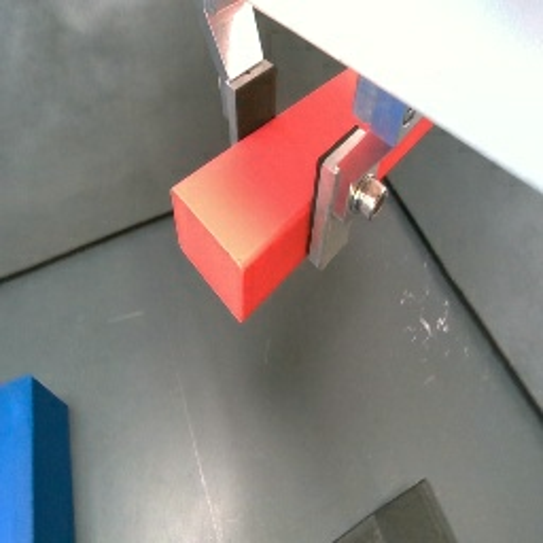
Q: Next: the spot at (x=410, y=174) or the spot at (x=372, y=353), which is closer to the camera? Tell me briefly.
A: The spot at (x=372, y=353) is nearer.
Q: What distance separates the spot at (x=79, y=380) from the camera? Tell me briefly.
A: Around 10.3 inches.
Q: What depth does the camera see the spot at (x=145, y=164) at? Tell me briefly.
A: I'd estimate 12.3 inches.
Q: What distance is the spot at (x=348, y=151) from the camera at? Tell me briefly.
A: About 4.5 inches from the camera.
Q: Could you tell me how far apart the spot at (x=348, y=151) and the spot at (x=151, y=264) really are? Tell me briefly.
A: Straight line: 9.4 inches.
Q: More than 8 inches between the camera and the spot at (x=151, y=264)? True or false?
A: True
